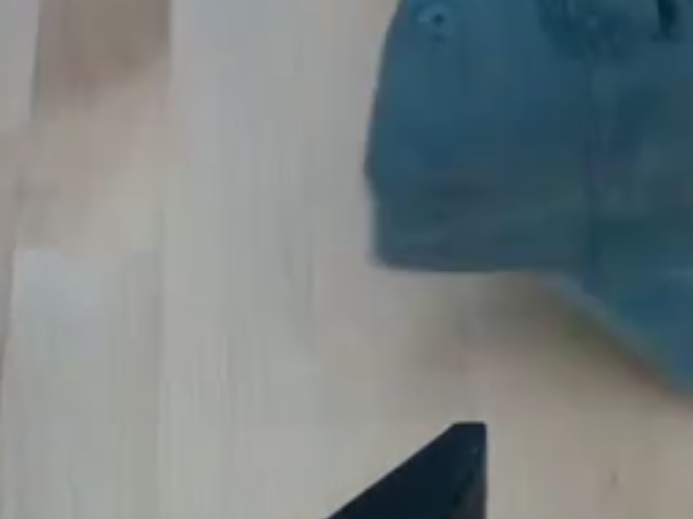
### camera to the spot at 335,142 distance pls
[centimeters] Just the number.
30.8

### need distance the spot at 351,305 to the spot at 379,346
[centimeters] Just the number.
1.6

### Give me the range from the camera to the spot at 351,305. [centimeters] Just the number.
28.0

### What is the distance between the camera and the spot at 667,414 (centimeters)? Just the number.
24.9

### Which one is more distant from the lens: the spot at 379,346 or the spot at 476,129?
spot at 379,346

